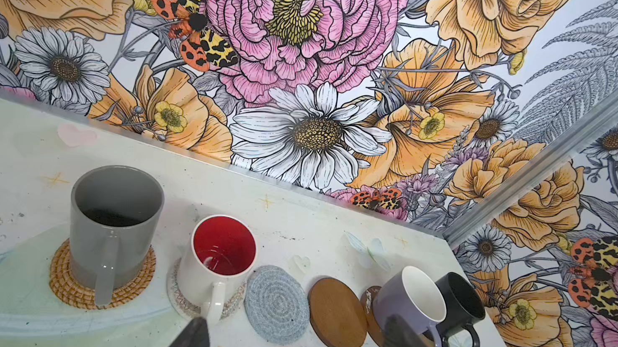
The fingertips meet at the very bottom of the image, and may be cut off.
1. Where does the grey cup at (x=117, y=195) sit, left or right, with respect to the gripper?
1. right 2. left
2
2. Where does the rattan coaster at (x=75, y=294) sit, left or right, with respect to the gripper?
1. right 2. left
2
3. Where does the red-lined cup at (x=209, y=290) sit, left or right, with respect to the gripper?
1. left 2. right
1
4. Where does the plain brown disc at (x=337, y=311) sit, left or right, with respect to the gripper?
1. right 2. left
1
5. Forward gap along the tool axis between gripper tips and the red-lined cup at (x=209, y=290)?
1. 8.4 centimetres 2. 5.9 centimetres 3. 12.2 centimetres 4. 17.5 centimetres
4
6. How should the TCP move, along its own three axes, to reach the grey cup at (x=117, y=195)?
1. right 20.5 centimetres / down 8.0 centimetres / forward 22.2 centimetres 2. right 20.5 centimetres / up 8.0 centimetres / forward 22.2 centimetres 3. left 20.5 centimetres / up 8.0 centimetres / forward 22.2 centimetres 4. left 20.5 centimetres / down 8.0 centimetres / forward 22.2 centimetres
4
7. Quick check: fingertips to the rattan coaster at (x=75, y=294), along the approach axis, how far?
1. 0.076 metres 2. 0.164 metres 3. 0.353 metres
2
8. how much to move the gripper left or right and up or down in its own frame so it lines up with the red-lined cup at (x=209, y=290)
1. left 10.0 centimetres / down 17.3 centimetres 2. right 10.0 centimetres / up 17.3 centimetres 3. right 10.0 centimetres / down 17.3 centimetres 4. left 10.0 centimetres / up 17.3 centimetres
1
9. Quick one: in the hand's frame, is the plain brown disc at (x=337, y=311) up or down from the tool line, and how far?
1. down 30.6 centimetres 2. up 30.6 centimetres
1
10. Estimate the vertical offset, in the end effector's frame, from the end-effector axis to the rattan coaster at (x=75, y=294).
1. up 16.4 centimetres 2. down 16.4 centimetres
2
